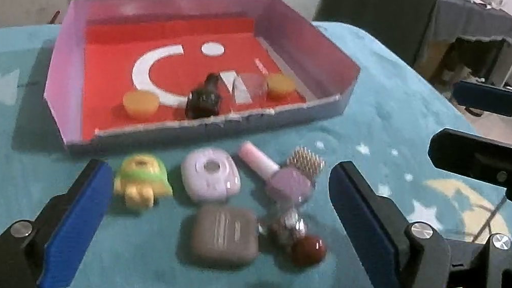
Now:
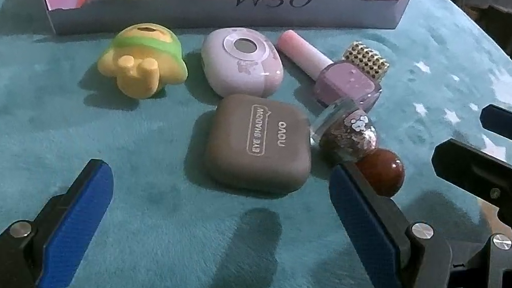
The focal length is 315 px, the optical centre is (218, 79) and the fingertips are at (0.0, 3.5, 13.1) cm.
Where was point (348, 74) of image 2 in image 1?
[290, 177]
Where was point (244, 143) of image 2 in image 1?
[213, 240]
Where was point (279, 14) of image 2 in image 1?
[239, 127]
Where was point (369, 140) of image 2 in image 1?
[300, 231]
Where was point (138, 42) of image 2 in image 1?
[137, 176]
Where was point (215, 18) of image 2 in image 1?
[189, 137]
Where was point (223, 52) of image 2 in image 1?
[196, 173]
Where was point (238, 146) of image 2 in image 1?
[209, 242]
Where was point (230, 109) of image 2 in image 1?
[203, 217]
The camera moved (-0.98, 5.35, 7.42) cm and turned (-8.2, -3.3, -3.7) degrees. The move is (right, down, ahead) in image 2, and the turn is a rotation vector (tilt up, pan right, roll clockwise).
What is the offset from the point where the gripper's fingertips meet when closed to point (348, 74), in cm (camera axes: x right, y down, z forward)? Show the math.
In image 1: (290, 177)
Lens distortion: too large to triangulate
Depth ≈ 18.3 cm
Right of the camera ≈ 8.0 cm
Down from the camera ≈ -0.3 cm
From the fingertips = (right, down, depth) - fingertips = (8.0, -0.3, 18.3) - (0.0, 3.5, 13.1) = (8.0, -3.8, 5.2) cm
Would closing now pinch that exact spot? no
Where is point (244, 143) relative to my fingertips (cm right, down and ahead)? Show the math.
In image 1: (213, 240)
Lens distortion: too large to triangulate
Depth ≈ 13.7 cm
Right of the camera = (x - centre x) × depth / focal length = (244 - 218) × 13.7 / 315 = 1.1 cm
Down from the camera = (y - centre y) × depth / focal length = (143 - 79) × 13.7 / 315 = 2.8 cm
From the fingertips = (right, down, depth) - fingertips = (1.1, 2.8, 13.7) - (0.0, 3.5, 13.1) = (1.1, -0.7, 0.6) cm
Would closing now pinch that exact spot? maybe
